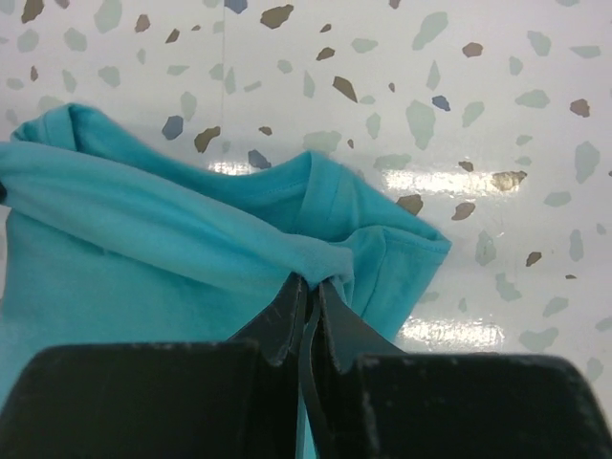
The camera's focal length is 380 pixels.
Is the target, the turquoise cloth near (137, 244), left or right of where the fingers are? Left
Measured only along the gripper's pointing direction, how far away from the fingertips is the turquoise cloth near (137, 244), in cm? 3.3 centimeters
